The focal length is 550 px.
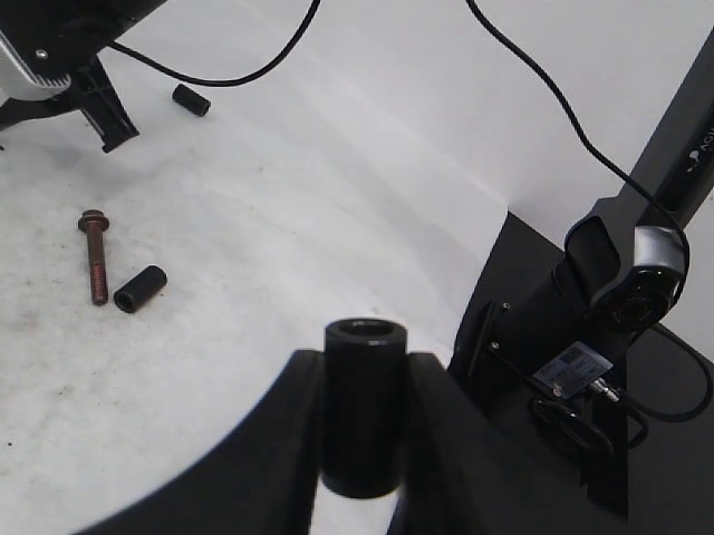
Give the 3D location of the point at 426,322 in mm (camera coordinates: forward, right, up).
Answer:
(505, 63, -73)

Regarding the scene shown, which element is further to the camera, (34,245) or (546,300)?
(546,300)

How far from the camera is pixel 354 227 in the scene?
1.816ft

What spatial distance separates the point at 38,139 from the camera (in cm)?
43.0

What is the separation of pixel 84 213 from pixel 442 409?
0.361m

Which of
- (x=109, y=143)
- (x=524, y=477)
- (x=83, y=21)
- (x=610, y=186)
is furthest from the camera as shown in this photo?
(x=610, y=186)

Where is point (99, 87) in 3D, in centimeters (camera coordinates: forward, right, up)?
(35.2, -16.3, 9.9)

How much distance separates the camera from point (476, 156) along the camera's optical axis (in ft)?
2.500

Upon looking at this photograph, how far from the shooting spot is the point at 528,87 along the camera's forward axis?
27.17 inches

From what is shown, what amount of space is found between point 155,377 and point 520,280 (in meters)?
0.442

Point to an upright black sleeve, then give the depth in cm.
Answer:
(363, 407), 10.7 cm

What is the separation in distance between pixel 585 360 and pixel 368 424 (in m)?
0.432

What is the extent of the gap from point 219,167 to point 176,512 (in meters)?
0.478

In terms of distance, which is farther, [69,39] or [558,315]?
[558,315]

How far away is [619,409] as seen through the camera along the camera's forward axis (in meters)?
0.542

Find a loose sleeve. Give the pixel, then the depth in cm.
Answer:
(140, 288), 36.2 cm

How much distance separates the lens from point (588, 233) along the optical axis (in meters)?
0.468

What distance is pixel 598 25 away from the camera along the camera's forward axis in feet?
2.056

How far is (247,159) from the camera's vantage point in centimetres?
54.5
